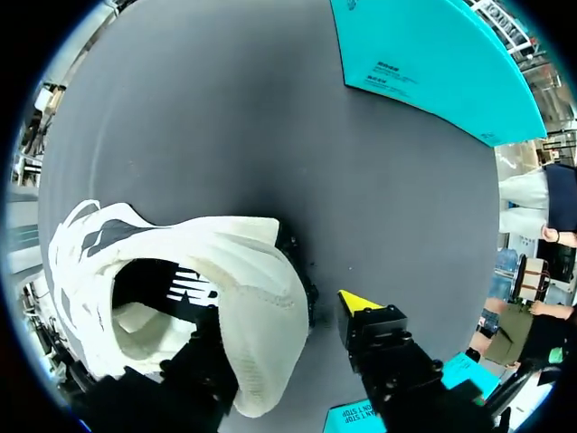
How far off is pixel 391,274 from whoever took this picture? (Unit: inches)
Approximately 6.3 in.
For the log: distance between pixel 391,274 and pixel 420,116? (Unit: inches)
Approximately 7.1 in.
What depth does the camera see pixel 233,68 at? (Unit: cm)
Approximately 14.3 cm.
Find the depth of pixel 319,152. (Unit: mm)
Approximately 152 mm.
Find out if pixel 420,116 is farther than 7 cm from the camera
Yes.
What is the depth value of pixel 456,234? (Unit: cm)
Approximately 16.7 cm.
